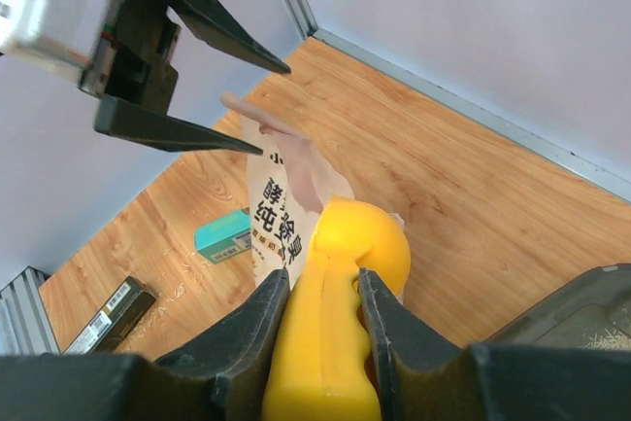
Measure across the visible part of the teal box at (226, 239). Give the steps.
True size ≈ 5.8 cm
Endpoints: (217, 219), (233, 255)
Size in pixels = √((233 − 217)² + (255 − 219)²) = 39 px
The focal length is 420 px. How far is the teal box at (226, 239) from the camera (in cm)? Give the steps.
Distance = focal length × true size / size in pixels = 420 × 5.8 / 39 = 62.5 cm
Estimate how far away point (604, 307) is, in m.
0.373
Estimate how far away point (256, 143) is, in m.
0.383
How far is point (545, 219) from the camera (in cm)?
50.4
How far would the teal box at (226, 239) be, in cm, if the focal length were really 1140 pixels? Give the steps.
Distance = focal length × true size / size in pixels = 1140 × 5.8 / 39 = 169.5 cm
